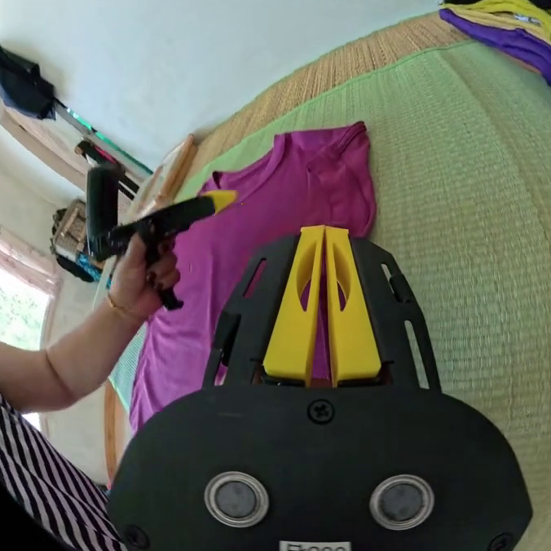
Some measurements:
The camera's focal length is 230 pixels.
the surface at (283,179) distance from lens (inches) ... 14.8
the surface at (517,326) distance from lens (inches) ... 4.1
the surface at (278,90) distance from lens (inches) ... 22.6
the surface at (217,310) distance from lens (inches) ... 14.8
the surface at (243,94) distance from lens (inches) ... 27.2
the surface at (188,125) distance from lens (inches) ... 34.7
